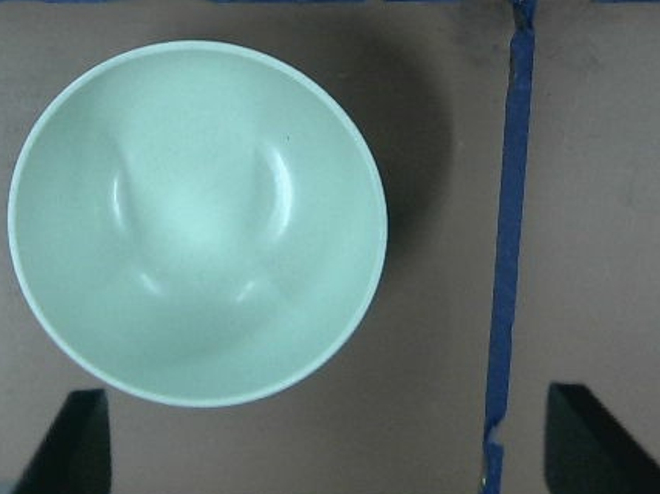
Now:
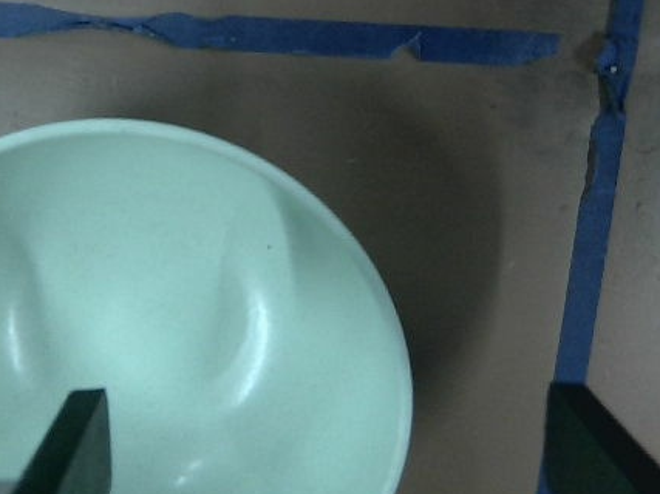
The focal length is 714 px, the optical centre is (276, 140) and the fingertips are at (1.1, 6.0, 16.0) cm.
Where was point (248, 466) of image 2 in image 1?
[281, 291]
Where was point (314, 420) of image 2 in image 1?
[325, 254]
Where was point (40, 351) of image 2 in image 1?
[132, 223]
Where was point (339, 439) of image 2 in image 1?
[342, 262]
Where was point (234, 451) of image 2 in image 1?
[271, 281]
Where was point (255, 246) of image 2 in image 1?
[279, 138]
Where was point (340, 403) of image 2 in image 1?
[342, 238]
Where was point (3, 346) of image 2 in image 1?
[109, 219]
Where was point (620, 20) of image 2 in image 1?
out of view
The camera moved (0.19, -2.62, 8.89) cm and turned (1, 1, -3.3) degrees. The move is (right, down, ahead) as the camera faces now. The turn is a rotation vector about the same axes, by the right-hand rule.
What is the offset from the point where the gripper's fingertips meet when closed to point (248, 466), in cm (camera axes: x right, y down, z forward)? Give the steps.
Same point in image 1: (281, 291)
Lens distortion: small
Corrected for the turn = (281, 291) rotated by (-1, -1, 3.3) degrees = (259, 304)
Disparity in y = 304 − 466 = -162 px
Pixels from centre = 304 − 140 = 164 px
Depth = (focal length × move down − pixels from centre × move ahead) / disparity = (714 × (-2.62) − 164 × 8.89) / (-162) = (-1870.68 − 1457.96) / (-162) = -3328.64 / (-162) = 20.5 cm
Right of the camera = (x − centre x) × depth / focal length = (248 − 276) × 20.5 / 714 = -0.8 cm
Down from the camera = (y − centre y) × depth / focal length = (466 − 140) × 20.5 / 714 = 9.4 cm
From the fingertips = (right, down, depth) − fingertips = (-0.8, 9.4, 20.5) − (1.1, 6.0, 16.0) = (-1.9, 3.4, 4.5) cm
Between the fingers? no
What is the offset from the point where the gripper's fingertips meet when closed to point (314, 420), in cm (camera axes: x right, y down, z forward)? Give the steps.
Same point in image 1: (325, 254)
Lens distortion: small
Corrected for the turn = (325, 254) rotated by (-1, -1, 3.3) degrees = (306, 269)
Disparity in y = 269 − 420 = -151 px
Pixels from centre = 269 − 140 = 129 px
Depth = (focal length × move down − pixels from centre × move ahead) / disparity = (714 × (-2.62) − 129 × 8.89) / (-151) = (-1870.68 − 1146.81) / (-151) = -3017.49 / (-151) = 20.0 cm
Right of the camera = (x − centre x) × depth / focal length = (314 − 276) × 20.0 / 714 = 1.1 cm
Down from the camera = (y − centre y) × depth / focal length = (420 − 140) × 20.0 / 714 = 7.8 cm
From the fingertips = (right, down, depth) − fingertips = (1.1, 7.8, 20.0) − (1.1, 6.0, 16.0) = (0.0, 1.8, 4.0) cm
Between the fingers? no
